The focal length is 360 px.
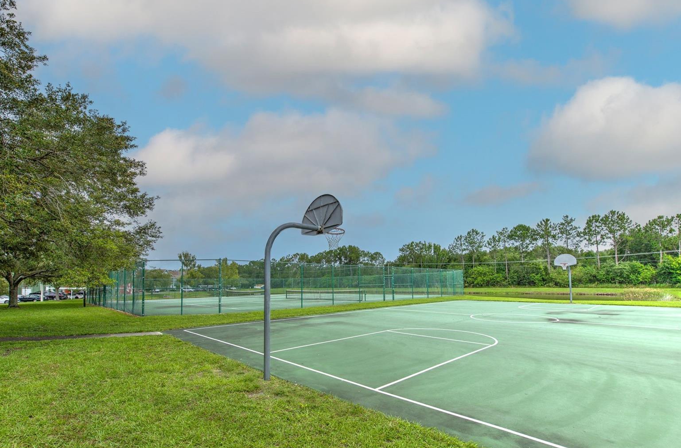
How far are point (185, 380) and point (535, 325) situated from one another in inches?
415

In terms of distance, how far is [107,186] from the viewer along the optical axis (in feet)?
38.8

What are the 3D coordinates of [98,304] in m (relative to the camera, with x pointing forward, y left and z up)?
(28.60, 19.32, -6.44)

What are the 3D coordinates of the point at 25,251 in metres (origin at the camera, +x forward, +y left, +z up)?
(9.25, 8.11, -0.71)

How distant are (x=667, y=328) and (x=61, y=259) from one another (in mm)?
17501

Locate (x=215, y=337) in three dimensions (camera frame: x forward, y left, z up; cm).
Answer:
(975, 340, -310)

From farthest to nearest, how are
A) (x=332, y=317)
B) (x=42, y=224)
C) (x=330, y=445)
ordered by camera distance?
(x=332, y=317) > (x=42, y=224) > (x=330, y=445)

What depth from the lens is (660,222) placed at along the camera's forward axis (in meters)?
57.3

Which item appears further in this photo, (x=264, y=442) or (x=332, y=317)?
(x=332, y=317)

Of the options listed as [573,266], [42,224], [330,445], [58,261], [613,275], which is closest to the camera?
[330,445]

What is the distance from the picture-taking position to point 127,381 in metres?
5.50

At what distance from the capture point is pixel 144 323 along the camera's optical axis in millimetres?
12597

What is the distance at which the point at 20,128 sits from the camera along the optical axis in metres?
8.25

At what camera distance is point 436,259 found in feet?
245

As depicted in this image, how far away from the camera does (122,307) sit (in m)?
20.9

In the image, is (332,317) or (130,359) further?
(332,317)

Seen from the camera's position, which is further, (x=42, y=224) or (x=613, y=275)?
(x=613, y=275)

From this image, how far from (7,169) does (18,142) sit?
81.1 inches

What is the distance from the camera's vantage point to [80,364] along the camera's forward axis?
21.8ft

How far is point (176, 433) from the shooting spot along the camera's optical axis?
3.70m

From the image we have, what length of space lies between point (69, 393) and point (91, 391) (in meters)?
0.28

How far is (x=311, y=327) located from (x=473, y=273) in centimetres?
5627

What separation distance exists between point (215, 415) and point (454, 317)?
38.0 ft
